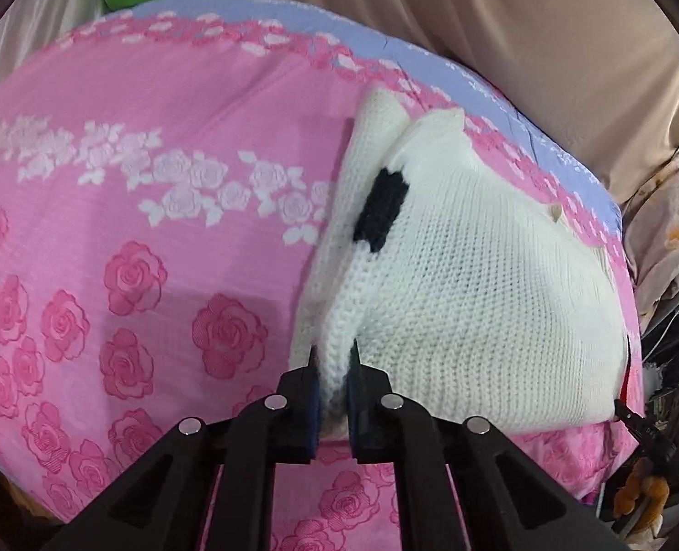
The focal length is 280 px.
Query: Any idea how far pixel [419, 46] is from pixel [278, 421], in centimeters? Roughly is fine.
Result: 71 centimeters
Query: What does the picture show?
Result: Black gripper jaws hold the edge of a folded white knitted garment with a dark patch, lying on a pink rose-patterned sheet.
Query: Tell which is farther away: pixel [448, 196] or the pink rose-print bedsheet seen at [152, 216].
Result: Pixel [448, 196]
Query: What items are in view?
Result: Folded white knitwear, floral sheet, black grippers
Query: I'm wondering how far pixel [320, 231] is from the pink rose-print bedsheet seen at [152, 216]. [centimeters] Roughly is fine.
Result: 9 centimeters
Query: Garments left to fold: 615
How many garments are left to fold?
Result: 615 garments
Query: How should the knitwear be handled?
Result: Grip it gently by the folded edge so the stitches don't snag or stretch.
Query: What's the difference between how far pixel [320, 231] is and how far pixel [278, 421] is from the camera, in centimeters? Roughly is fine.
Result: 9 centimeters
